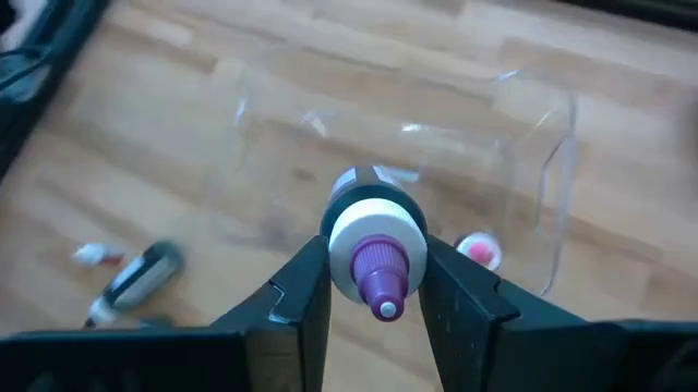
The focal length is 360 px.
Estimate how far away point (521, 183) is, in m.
0.342
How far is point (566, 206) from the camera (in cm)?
33.1
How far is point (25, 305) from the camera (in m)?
0.402
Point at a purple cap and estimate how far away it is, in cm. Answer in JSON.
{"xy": [378, 255], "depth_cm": 8.8}
